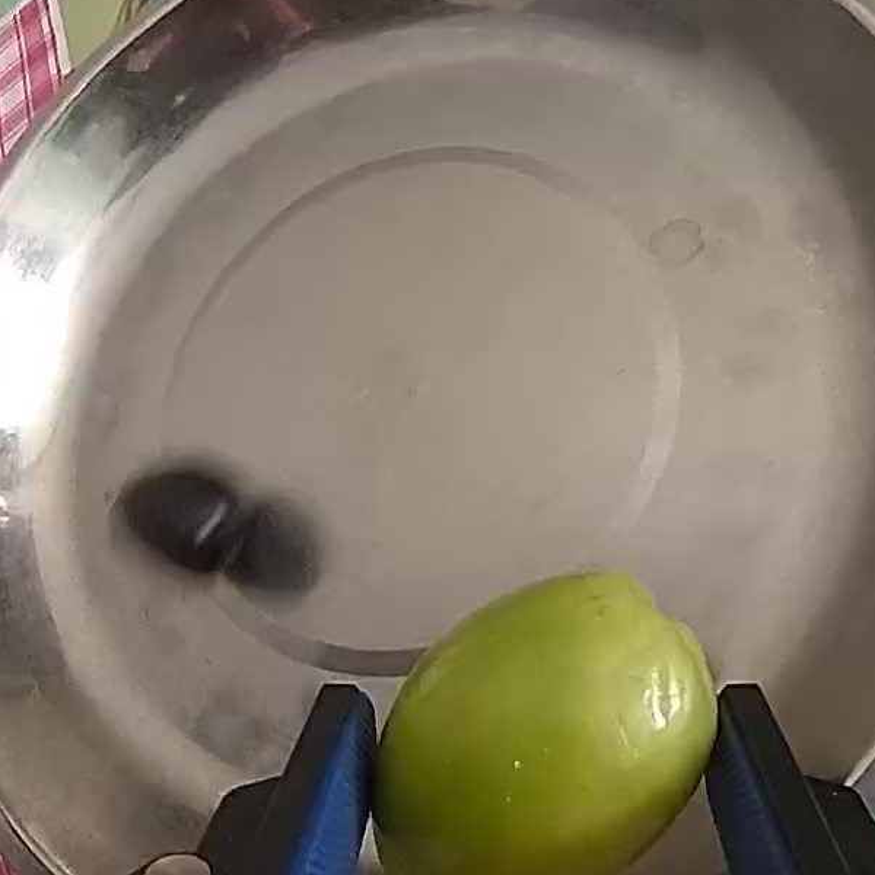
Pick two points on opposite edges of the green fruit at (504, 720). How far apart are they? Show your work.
True size ~ 3.7 cm
Endpoints: (429, 649), (643, 850)
Size in pixels = sqrt((643 - 429)**2 + (850 - 649)**2) = 294 px
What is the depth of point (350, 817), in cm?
10.0
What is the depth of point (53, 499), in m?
0.192
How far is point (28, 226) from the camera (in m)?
0.191
